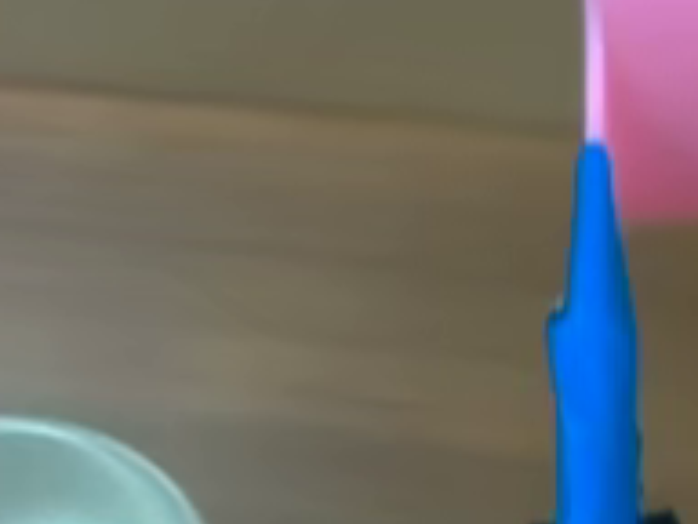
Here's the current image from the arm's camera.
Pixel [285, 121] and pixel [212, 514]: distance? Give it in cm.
21.7 cm
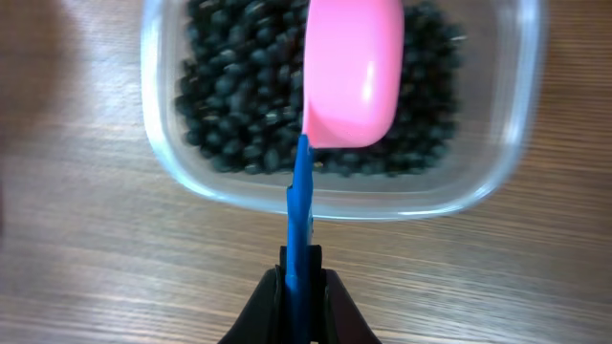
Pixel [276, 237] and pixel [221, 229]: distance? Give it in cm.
3.9 cm
